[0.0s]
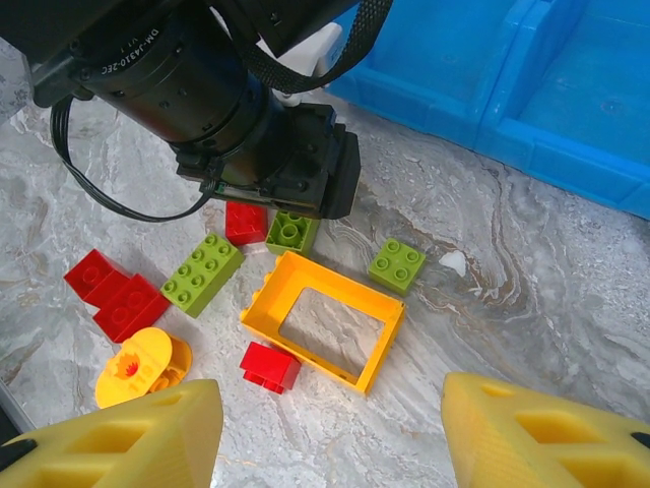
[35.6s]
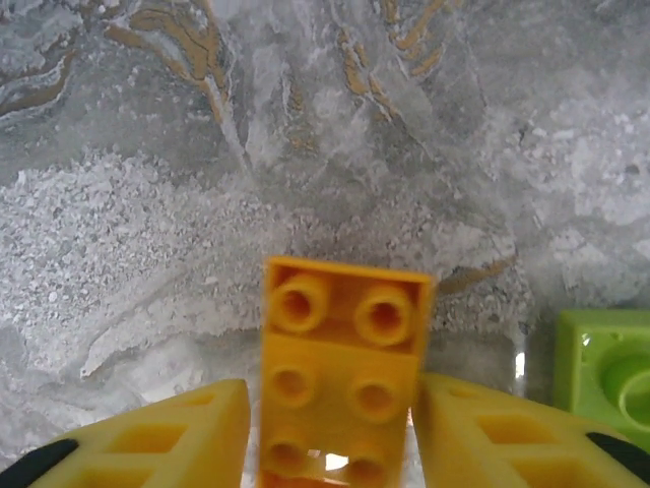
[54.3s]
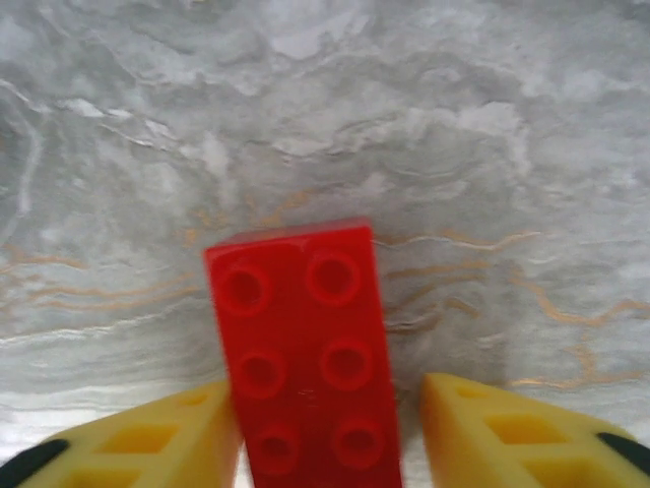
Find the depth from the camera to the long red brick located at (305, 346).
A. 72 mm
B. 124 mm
A
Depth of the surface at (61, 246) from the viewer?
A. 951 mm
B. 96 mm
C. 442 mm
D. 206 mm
B
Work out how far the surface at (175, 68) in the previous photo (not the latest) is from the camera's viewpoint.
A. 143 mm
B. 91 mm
B
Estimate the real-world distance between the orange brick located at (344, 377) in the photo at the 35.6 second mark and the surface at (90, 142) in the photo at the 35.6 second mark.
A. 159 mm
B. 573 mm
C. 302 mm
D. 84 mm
D
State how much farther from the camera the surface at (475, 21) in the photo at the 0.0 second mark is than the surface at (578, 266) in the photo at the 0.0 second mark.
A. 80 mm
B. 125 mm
B
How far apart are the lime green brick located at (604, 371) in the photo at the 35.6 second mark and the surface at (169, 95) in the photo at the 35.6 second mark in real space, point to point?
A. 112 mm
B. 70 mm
A
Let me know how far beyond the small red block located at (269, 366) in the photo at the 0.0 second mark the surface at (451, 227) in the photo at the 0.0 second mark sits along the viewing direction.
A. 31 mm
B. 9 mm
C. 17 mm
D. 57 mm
D
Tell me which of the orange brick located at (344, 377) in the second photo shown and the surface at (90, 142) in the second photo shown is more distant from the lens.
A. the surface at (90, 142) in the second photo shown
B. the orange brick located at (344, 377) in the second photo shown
A
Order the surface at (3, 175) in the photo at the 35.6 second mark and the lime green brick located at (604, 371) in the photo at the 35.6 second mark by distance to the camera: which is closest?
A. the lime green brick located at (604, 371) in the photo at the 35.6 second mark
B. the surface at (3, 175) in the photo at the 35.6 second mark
A
